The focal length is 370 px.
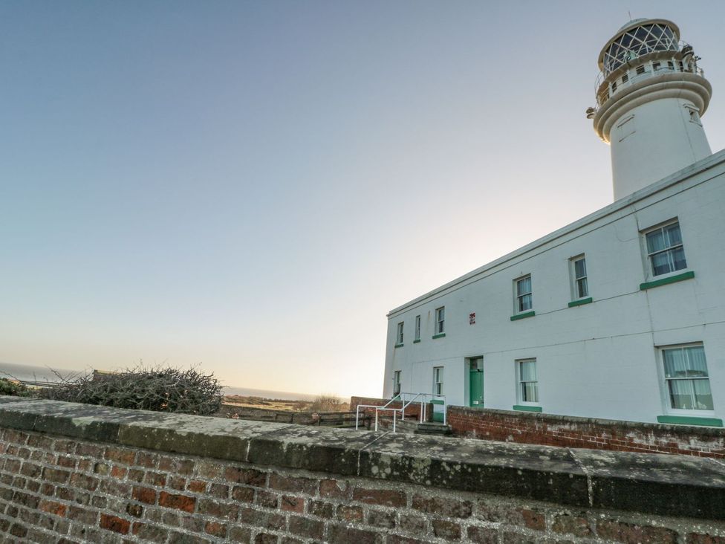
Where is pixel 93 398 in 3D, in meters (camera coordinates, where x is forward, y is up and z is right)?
(4.76, -1.62, -3.44)

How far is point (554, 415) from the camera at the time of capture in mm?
8953

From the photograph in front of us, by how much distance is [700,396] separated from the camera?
7961mm

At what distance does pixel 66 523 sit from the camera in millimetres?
2492

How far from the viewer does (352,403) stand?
68.0 ft

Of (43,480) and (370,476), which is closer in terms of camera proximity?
(370,476)

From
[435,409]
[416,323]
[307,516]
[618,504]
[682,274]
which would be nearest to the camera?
[618,504]

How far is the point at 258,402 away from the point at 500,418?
19671 mm

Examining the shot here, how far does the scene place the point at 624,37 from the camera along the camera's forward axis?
17.9 meters

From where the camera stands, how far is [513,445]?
2152 millimetres

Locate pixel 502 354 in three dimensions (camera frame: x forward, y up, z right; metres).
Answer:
(13.42, -2.99, 5.05)

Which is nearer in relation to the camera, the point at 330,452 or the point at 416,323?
the point at 330,452

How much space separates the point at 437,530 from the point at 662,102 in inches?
765

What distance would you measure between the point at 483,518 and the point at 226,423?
1719 mm

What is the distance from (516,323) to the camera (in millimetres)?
13039

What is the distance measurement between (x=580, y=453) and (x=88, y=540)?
10.1 feet

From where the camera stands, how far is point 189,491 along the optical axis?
226cm

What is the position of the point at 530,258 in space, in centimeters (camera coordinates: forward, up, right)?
(1302, 48, 589)

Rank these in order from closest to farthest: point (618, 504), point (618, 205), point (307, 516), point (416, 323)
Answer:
point (618, 504) < point (307, 516) < point (618, 205) < point (416, 323)

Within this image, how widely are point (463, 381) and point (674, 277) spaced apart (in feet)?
28.3

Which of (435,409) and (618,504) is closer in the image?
(618,504)

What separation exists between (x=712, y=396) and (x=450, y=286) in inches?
418

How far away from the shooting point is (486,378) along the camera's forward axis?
45.8 feet
